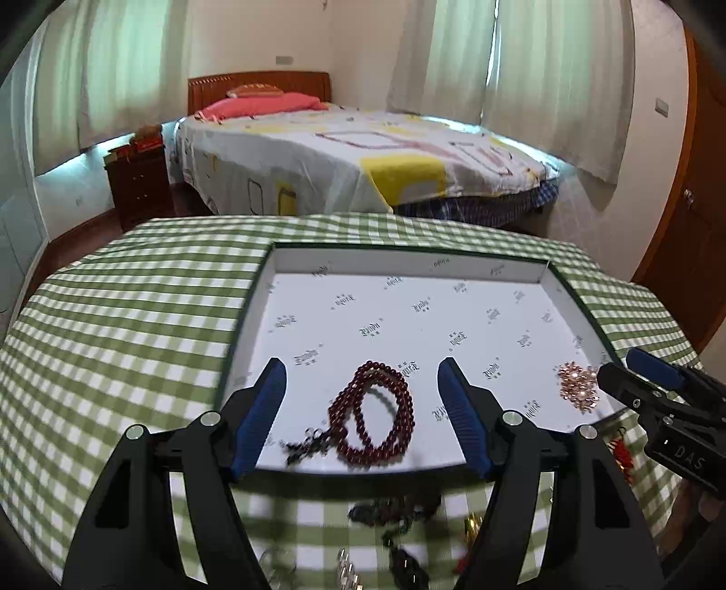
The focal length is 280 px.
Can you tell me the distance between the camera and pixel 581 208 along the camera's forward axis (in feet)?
3.937

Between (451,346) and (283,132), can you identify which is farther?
(283,132)

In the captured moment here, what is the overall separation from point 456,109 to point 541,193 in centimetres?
78.6

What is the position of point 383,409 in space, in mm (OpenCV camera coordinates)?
(13, 79, 178)

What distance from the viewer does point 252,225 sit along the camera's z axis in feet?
1.169

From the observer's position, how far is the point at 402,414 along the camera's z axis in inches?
6.65

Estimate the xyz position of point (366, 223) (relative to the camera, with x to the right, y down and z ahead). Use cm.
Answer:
(0.4, -10.6, 41.2)

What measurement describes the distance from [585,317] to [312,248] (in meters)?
0.300

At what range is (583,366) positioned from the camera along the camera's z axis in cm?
21.1

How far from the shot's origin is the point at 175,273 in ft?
0.891

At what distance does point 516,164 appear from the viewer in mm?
989

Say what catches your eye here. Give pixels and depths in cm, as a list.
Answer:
- green-and-white checked cloth [136,318]: 21.3 cm
- dark-rimmed white box [409,272]: 29.5 cm

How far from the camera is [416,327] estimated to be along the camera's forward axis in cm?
24.2

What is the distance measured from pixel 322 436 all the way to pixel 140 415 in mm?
141

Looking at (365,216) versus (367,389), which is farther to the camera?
(365,216)

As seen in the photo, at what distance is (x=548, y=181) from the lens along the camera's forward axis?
1.139 meters

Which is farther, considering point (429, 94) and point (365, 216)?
point (429, 94)

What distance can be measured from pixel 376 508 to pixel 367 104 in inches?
102.21
